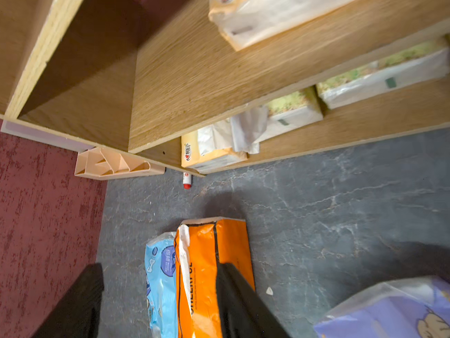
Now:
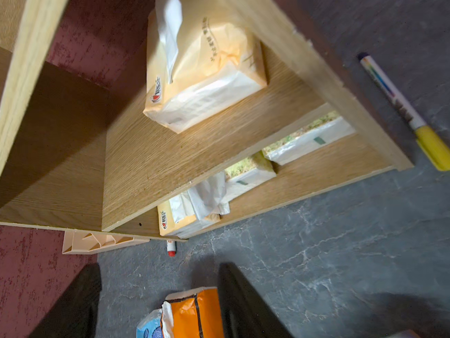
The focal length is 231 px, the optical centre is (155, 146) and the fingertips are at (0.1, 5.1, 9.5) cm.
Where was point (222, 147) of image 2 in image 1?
[299, 65]
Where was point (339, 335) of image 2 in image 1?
[354, 273]
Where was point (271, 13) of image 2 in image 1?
out of view
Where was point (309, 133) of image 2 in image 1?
[382, 72]
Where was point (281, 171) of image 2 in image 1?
[329, 115]
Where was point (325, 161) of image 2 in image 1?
[386, 108]
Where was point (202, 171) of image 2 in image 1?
[265, 92]
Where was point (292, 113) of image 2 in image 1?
[415, 22]
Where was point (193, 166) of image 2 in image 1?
[253, 87]
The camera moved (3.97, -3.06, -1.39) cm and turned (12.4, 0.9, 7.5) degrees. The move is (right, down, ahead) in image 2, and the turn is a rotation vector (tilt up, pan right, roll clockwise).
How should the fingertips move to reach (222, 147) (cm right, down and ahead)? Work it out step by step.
Same point in image 1: (299, 65)
Lens distortion: small
With the camera's turn undone = (299, 65) rotated by (-12.4, -0.9, -7.5) degrees = (278, 102)
Disparity in x = 278 - 222 = 56 px
Pixels from centre = 278 - 155 = 123 px
Depth = (focal length * move right - pixels from centre * move ahead) / disparity = (231 * 3.97 - 123 * (-1.39)) / 56 = (917.07 - (-170.97)) / 56 = 1088.04 / 56 = 19.4 cm
Right of the camera = (x - centre x) * depth / focal length = (222 - 155) * 19.4 / 231 = 5.6 cm
Down from the camera = (y - centre y) * depth / focal length = (147 - 146) * 19.4 / 231 = 0.1 cm
Offset = (right, down, depth) - fingertips = (5.6, 0.1, 19.4) - (0.1, 5.1, 9.5) = (5.5, -5.0, 9.9) cm
Between the fingers? no
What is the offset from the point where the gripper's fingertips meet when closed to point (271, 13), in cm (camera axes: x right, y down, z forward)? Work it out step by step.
Same point in image 1: out of view, so can't triangulate
Depth by eye ~ 8.8 cm
Right of the camera ~ 4.4 cm
Down from the camera ~ -4.7 cm
Offset = (right, down, depth) - fingertips = (4.4, -4.7, 8.8) - (0.1, 5.1, 9.5) = (4.3, -9.8, -0.7) cm
Between the fingers? no
